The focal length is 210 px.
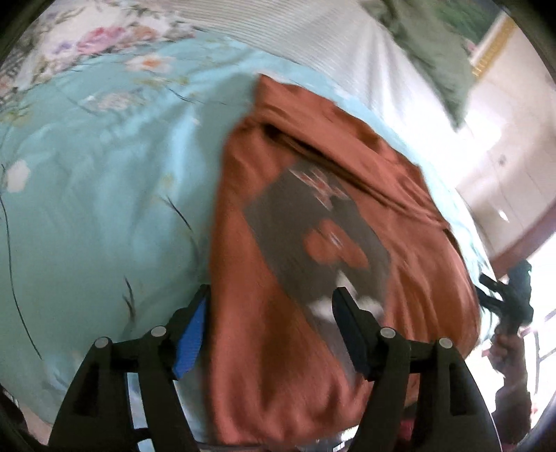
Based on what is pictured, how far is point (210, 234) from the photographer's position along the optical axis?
136 mm

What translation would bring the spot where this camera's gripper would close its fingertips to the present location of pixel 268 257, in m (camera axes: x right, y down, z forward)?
(-0.003, -0.019, 0.009)

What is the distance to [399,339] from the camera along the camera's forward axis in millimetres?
67

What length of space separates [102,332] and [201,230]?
0.089m

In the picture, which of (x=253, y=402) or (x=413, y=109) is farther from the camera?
(x=413, y=109)

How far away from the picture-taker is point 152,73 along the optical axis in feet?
0.703

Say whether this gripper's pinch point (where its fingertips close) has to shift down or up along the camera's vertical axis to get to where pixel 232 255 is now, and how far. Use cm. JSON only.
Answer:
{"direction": "up", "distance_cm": 2.2}

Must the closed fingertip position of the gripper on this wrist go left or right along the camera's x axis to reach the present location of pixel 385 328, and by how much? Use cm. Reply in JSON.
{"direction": "right", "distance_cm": 4.7}

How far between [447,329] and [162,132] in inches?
16.26

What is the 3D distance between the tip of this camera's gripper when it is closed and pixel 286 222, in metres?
0.057

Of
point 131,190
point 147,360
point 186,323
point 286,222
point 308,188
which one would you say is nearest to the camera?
point 147,360

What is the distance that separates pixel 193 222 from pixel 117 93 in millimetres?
213

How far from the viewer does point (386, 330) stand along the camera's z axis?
7.3 cm

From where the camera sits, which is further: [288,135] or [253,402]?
[288,135]

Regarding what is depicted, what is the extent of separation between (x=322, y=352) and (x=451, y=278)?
29.8cm

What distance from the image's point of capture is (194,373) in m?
0.088

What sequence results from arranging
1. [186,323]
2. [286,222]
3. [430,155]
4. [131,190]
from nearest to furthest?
[186,323]
[131,190]
[286,222]
[430,155]

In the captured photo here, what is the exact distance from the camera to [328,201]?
213mm

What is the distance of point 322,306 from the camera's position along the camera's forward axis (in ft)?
0.453

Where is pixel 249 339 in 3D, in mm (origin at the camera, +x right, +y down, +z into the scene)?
(-13, 57, 106)

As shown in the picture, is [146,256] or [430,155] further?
[430,155]

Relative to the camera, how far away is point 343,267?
168mm

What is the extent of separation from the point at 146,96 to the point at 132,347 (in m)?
0.257

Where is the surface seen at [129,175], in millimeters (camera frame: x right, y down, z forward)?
(-105, -43, 128)

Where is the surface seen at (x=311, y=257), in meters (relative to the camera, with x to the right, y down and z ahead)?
(0.028, 0.018, 0.157)

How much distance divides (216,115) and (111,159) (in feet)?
0.449

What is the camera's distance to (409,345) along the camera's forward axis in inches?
2.46
